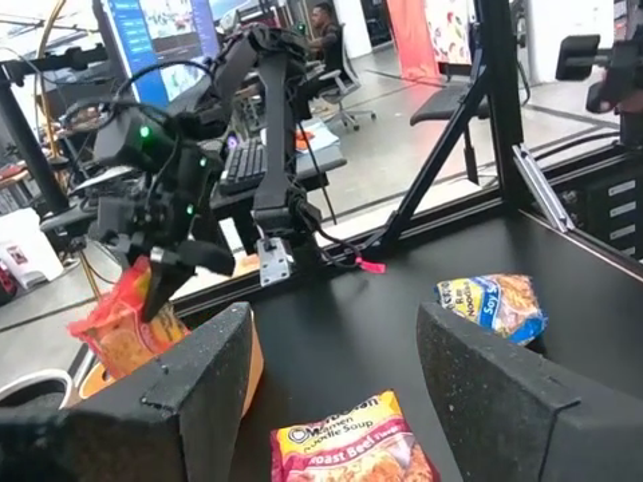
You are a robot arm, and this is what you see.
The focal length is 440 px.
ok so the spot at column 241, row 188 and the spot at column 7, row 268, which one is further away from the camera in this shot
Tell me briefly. The spot at column 7, row 268, I'd say.
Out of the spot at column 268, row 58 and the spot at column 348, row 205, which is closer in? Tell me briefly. The spot at column 268, row 58 is closer to the camera.
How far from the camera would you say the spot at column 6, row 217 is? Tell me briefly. Roughly 331 cm.
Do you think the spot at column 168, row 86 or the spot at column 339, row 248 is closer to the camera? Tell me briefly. The spot at column 339, row 248.
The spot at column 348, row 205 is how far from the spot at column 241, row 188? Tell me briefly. It comes to 197 cm.
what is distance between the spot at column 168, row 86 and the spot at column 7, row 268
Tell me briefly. It's about 338 cm.
